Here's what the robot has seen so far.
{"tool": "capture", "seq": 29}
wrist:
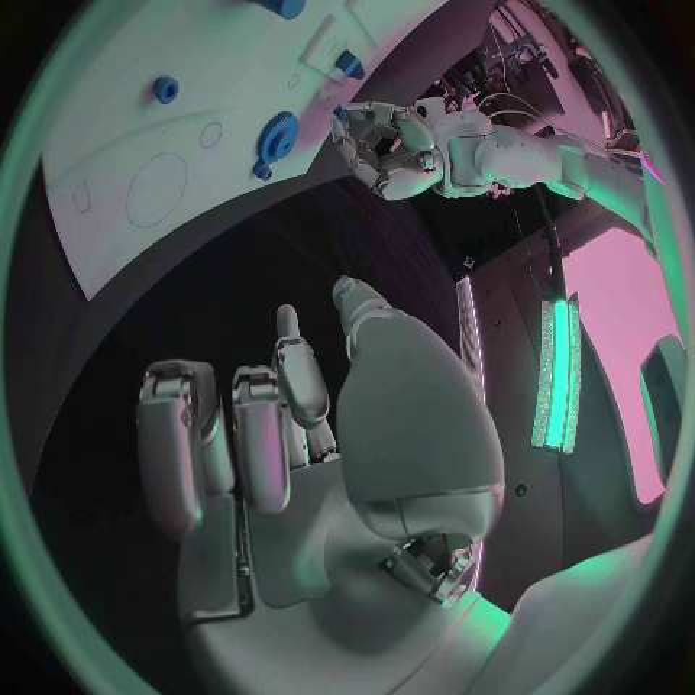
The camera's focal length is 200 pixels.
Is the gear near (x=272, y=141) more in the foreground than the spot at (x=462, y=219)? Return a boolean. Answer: True
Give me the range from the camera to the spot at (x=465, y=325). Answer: About 239.1 cm from the camera.
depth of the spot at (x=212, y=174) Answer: Depth: 15.2 cm.
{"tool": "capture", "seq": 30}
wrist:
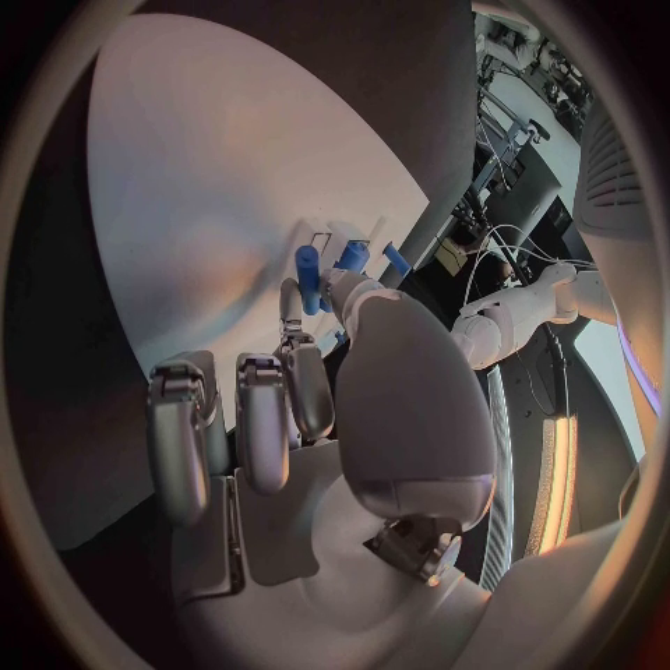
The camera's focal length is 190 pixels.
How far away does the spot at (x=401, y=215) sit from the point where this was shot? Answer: Its depth is about 22.6 cm.
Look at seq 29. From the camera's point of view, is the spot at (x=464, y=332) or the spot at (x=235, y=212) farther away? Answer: The spot at (x=464, y=332) is farther.
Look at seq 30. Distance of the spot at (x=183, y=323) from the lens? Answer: Maybe 9.3 cm.
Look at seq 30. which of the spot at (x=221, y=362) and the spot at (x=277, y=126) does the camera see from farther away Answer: The spot at (x=221, y=362) lies farther out.
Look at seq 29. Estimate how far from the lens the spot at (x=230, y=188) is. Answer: The camera is 19.6 cm from the spot at (x=230, y=188).
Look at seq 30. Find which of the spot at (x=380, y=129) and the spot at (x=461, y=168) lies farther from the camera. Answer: Probably the spot at (x=461, y=168).
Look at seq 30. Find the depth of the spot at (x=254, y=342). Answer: Around 17.3 cm.
